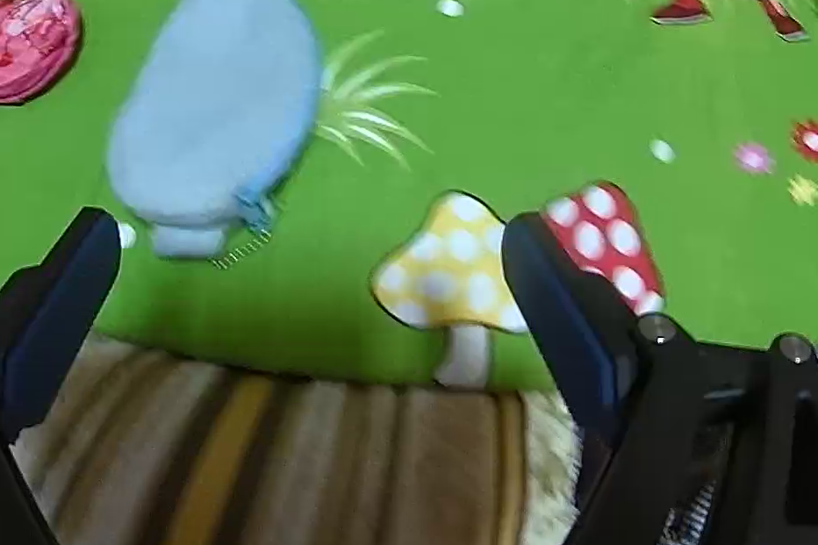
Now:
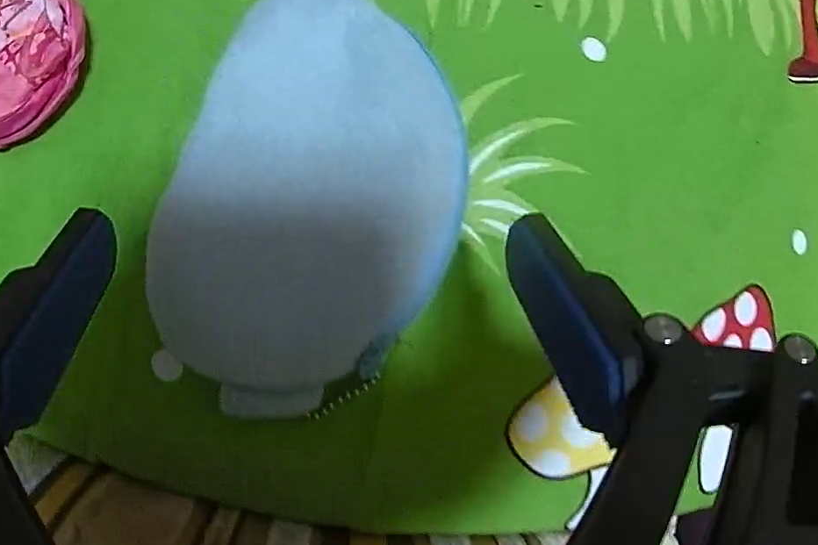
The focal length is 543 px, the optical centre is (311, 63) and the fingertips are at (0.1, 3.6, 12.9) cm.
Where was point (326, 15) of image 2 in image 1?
out of view
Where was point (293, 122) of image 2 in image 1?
[204, 58]
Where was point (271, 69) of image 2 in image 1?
[192, 28]
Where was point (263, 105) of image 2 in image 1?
[183, 51]
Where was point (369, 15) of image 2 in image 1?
out of view
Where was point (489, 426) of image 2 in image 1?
[356, 280]
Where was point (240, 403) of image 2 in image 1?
[166, 241]
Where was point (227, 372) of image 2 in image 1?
[155, 215]
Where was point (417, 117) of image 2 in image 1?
[285, 47]
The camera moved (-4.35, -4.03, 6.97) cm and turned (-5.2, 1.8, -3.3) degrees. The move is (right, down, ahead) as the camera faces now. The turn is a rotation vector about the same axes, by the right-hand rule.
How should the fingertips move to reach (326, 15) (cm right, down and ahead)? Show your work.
Match in image 1: out of view, so can't triangulate
Depth ~ 16.3 cm
Right of the camera = (x - centre x) * depth / focal length = (326 - 311) * 16.3 / 543 = 0.5 cm
Down from the camera = (y - centre y) * depth / focal length = (15 - 63) * 16.3 / 543 = -1.4 cm
From the fingertips = (right, down, depth) - fingertips = (0.5, -1.4, 16.3) - (0.1, 3.6, 12.9) = (0.4, -5.0, 3.4) cm
Would closing now pinch that exact spot? no
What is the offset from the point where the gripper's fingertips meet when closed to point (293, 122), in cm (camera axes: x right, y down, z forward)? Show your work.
Match in image 1: (204, 58)
Lens distortion: small
With the camera's turn undone = (204, 58) rotated by (5.2, -1.8, 3.3) degrees = (187, 2)
Parallax in y = 2 - 122 = -120 px
Pixels from centre = 2 - 63 = -61 px
Depth = (focal length * move down - pixels from centre * move ahead) / parallax = (543 * (-4.03) - (-61) * 6.97) / (-120) = (-2188.29 - (-425.17)) / (-120) = -1763.12 / (-120) = 14.7 cm
Right of the camera = (x - centre x) * depth / focal length = (293 - 311) * 14.7 / 543 = -0.5 cm
Down from the camera = (y - centre y) * depth / focal length = (122 - 63) * 14.7 / 543 = 1.6 cm
From the fingertips = (right, down, depth) - fingertips = (-0.5, 1.6, 14.7) - (0.1, 3.6, 12.9) = (-0.6, -2.0, 1.8) cm
Would closing now pinch that exact spot? no
